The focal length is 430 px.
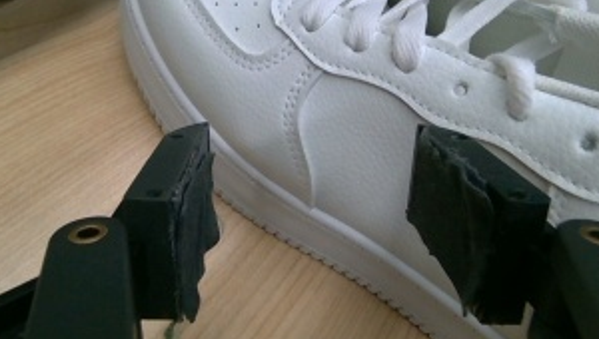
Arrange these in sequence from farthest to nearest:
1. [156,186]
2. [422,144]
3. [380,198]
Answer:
[380,198], [422,144], [156,186]

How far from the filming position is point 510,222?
0.07m

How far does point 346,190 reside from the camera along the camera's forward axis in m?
0.14

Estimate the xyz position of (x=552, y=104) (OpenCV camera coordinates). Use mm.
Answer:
(62, -16, 110)

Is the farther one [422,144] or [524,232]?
[422,144]

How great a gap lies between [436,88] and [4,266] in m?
0.15

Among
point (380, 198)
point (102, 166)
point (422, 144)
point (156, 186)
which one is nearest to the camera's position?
point (156, 186)

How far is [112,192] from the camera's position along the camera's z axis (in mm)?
161

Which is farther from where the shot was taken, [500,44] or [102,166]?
[102,166]

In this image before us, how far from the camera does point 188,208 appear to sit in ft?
0.26

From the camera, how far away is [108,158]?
0.544ft

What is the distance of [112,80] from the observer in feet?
0.59

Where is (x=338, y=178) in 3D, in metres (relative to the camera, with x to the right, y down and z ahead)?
(0.012, 0.003, 0.141)

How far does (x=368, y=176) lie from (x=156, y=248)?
0.08 meters

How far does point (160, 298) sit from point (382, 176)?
8.1cm

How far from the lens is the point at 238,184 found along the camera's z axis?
0.16 meters

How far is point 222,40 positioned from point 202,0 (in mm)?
17

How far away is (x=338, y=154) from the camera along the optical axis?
0.454 ft

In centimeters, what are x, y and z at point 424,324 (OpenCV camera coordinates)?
(4.7, 5.8, 16.9)

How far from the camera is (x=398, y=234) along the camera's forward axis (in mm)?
142

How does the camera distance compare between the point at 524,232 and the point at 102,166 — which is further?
the point at 102,166

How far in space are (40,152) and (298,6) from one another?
0.362 ft

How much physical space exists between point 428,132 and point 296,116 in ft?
0.15
